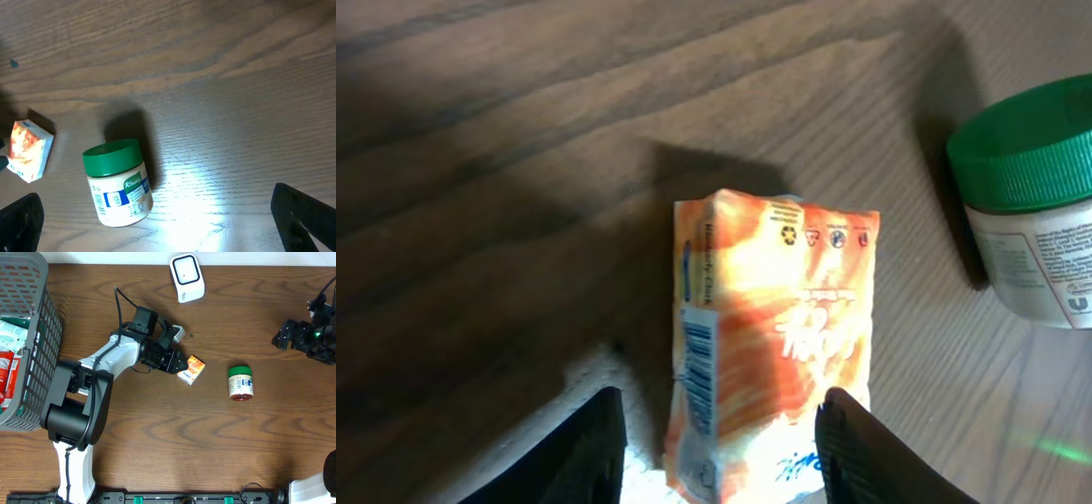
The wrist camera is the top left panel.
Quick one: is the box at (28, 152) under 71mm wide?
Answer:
yep
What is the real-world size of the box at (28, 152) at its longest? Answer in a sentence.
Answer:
The maximum extent of the box at (28, 152) is roughly 76mm.
